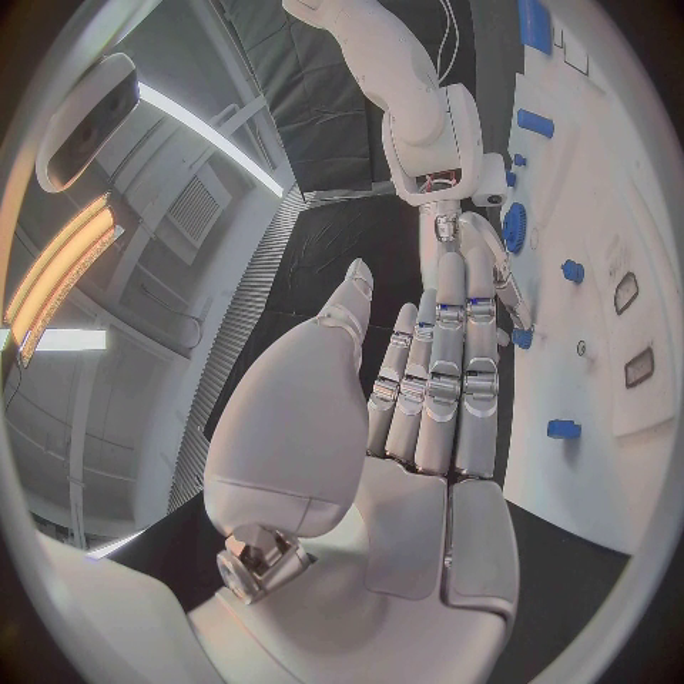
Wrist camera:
the point at (264,329) distance from lens (millimeters): 1210
the point at (391,214) depth (from camera) (millimeters): 1006
depth order the point at (338,262) vs the point at (240,143) - farther: point at (240,143)
the point at (374,242) camera depth (millimeters): 998
the point at (512,453)/the point at (252,211) closer to camera: point at (512,453)
